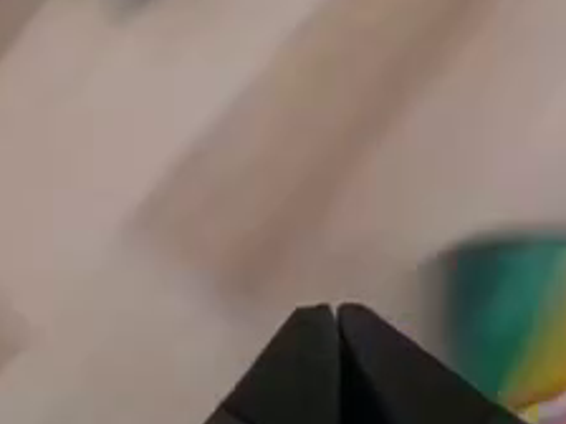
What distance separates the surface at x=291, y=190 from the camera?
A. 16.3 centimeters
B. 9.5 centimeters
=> A
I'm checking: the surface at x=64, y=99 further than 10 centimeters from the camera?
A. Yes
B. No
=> A
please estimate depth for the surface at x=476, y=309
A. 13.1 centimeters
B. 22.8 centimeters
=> A
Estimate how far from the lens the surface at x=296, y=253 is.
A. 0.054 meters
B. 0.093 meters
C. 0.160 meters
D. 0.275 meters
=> C
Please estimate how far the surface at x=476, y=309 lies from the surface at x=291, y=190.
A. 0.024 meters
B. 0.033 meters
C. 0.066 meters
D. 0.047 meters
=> D
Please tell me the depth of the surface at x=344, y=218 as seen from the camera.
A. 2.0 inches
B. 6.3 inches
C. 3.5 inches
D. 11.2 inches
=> B
